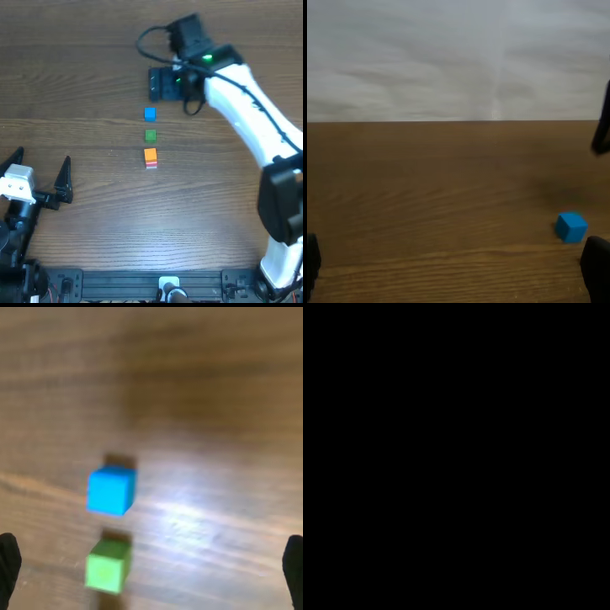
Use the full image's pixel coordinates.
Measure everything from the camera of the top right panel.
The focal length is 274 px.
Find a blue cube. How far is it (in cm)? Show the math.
Location: (571, 226)
Edges: (571, 212), (571, 242)
Apparent size = 242 - 212 = 30 px
Real size ≈ 3.8 cm
Depth = focal length × real size / apparent size = 274 × 3.8 / 30 = 34.7 cm
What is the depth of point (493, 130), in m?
0.626
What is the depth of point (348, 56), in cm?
54.6
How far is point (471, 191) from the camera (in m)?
0.423
